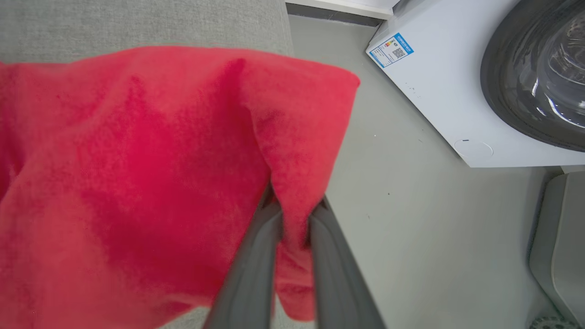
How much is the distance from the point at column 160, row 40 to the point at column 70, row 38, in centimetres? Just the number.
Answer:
5.0
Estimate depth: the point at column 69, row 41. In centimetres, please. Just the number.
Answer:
12.5
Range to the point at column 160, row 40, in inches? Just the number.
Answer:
5.8
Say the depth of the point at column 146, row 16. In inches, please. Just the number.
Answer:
5.8
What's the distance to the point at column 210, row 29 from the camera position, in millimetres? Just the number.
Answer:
166
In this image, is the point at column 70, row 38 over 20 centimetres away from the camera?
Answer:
No
